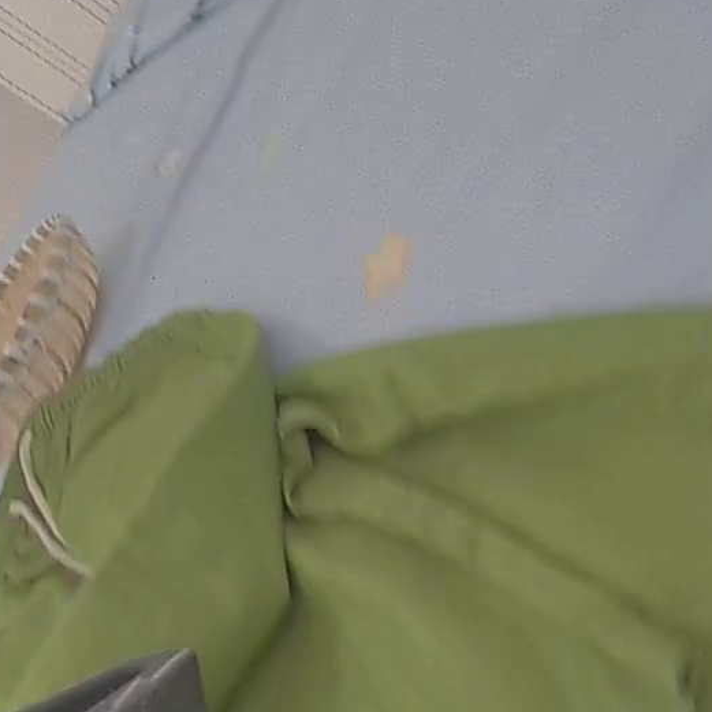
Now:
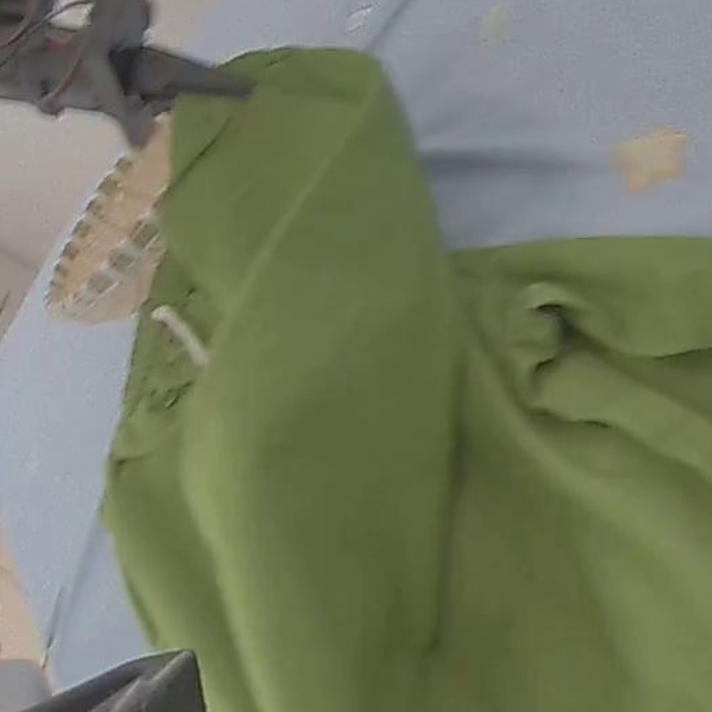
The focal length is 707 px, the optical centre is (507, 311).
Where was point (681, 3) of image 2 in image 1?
[408, 121]
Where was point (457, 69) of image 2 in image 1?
[243, 205]
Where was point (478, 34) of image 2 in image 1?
[259, 170]
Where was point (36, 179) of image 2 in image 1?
out of view
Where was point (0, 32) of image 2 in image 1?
moved
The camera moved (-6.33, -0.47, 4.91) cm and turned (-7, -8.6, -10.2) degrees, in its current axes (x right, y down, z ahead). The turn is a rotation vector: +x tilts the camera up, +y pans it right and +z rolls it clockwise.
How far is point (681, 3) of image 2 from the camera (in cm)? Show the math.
In image 1: (408, 121)
Lens distortion: too large to triangulate
Depth by eye ≈ 34.4 cm
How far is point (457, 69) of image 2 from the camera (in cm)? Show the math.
In image 1: (243, 205)
Lens distortion: too large to triangulate
Depth by eye ≈ 45.9 cm
